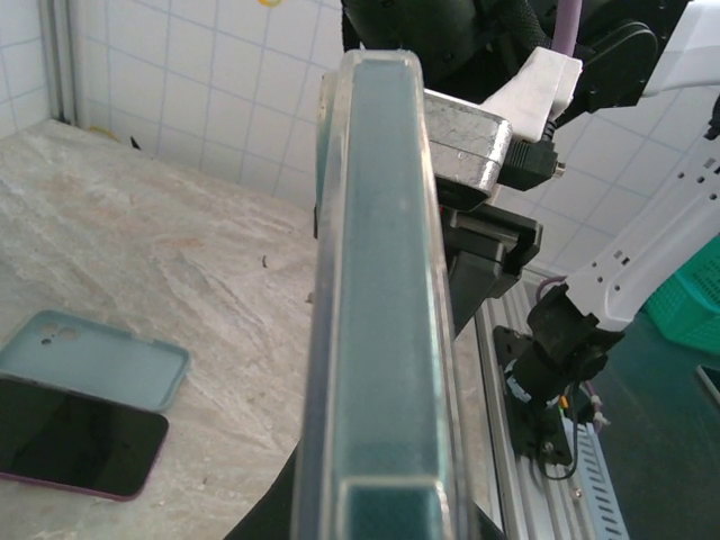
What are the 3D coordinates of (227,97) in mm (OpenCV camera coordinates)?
(-210, -280, 703)

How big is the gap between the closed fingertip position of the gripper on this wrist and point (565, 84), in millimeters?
118

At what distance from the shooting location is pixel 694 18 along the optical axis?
23.4 cm

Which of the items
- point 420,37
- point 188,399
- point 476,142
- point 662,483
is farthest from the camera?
point 662,483

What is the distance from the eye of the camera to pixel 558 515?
0.437 m

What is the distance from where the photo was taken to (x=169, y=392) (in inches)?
15.89

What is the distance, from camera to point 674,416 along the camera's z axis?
608mm

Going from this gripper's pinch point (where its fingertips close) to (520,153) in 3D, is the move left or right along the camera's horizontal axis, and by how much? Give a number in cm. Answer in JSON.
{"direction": "right", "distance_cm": 4.6}

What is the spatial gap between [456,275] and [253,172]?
658 mm

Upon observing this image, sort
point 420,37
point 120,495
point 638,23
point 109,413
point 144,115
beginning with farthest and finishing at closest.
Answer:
point 144,115, point 109,413, point 120,495, point 638,23, point 420,37

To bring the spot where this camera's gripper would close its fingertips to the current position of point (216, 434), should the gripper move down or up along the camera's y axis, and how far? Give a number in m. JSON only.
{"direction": "down", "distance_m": 0.111}

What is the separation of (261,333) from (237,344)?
0.104ft

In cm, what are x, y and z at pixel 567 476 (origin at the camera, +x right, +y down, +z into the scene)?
(22.6, 22.1, 47.2)

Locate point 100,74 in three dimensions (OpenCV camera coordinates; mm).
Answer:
(-416, -318, 702)

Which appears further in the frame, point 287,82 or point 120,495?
point 287,82

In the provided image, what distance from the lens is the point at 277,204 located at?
27.82 inches

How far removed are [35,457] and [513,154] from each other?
384mm

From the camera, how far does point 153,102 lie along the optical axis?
2.364 ft

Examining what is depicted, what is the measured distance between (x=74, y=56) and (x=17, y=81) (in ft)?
0.307

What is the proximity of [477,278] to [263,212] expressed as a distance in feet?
1.777

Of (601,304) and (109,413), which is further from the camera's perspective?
(601,304)

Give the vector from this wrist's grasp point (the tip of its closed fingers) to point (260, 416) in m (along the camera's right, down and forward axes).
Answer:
(-0.094, 0.103, 0.319)

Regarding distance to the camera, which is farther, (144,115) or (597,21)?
(144,115)

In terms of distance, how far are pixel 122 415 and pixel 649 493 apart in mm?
559

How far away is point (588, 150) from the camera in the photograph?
0.693 meters

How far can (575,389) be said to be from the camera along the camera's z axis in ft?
1.862

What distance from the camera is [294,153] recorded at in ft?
2.454
